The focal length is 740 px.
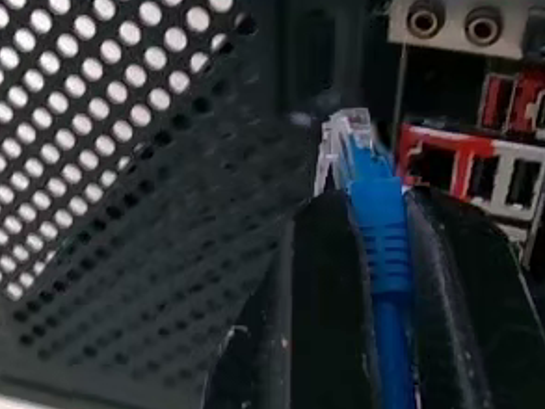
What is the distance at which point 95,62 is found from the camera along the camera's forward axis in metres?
0.163

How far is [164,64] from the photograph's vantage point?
0.519 ft

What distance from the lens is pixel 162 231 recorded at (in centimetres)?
19.2

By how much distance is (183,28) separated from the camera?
5.95 inches

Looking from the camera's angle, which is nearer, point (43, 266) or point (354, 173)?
point (354, 173)

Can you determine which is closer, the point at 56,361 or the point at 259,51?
the point at 259,51

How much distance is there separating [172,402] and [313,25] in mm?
139

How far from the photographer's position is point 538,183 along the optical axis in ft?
0.520

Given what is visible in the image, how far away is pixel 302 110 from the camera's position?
15.8 cm

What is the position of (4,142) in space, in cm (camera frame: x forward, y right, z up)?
(18.5, -6.7, 1.6)

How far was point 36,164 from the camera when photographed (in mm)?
188

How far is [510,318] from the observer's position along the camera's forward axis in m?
0.067

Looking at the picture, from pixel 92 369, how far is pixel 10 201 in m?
0.066

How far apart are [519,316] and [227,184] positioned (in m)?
0.115

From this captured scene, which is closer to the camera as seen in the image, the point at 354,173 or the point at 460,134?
the point at 354,173

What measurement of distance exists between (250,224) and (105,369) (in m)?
0.083

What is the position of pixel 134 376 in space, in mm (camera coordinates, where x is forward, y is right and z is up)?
(233, -42, -53)
